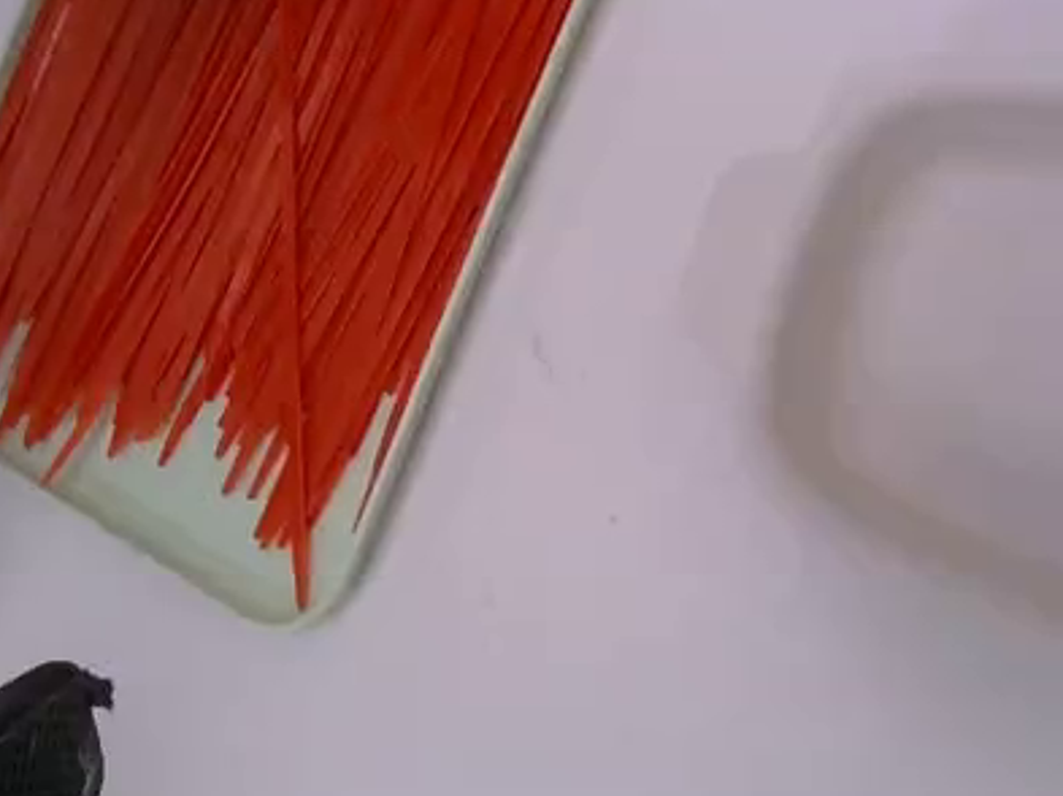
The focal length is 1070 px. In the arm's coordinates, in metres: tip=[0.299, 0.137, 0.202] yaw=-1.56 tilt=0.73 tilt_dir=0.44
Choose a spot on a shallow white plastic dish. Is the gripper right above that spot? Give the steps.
Shallow white plastic dish: at (174, 515)
Spot straight below the gripper: (896, 592)
Offset right in the image ≈ -0.267 m
Offset up in the image ≈ 0.028 m
Image right, in the arm's axes = (cos(yaw), sin(yaw)) = (cos(-1.56), sin(-1.56)) = (0.011, -1.000)
Image up, in the arm's axes = (-sin(yaw), cos(yaw)) = (1.000, 0.011)
Move = offset right · image right + offset up · image up = -0.267 · (0.011, -1.000) + 0.028 · (1.000, 0.011) = (0.025, 0.267) m
New position = tip + move = (0.299, 0.137) + (0.025, 0.267) = (0.324, 0.404) m
Length of the move = √(0.025² + 0.267²) = 0.268 m
Lined up (within 0.02 m)? 0.268 ≥ 0.02, so no
